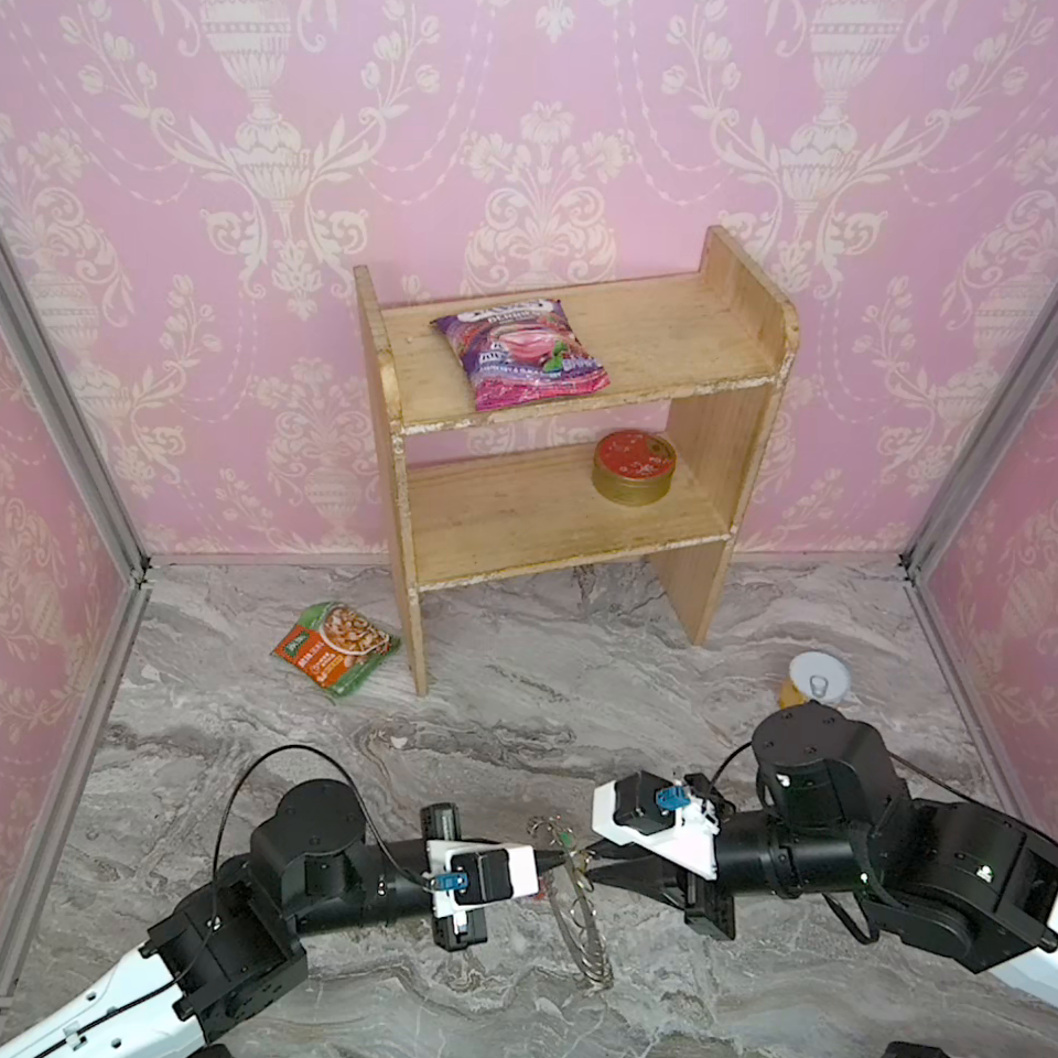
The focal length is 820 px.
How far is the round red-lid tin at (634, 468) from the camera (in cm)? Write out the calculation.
Opposite edges: (591, 468), (678, 468)
True size ≈ 10.5 cm
Size in the image = 678 − 591 = 87 px
Depth = focal length × true size / size in the image = 820 × 10.5 / 87 = 99.0 cm
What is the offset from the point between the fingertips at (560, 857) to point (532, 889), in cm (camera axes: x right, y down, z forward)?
-2.7, -0.9, -10.7
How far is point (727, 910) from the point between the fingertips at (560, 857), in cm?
12.6
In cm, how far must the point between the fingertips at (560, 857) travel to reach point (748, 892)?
14.3
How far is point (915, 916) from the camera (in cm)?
45.1
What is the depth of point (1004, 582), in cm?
108.5
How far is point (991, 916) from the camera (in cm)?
43.3
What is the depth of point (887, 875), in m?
0.48
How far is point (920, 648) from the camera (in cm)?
113.3
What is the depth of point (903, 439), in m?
1.11
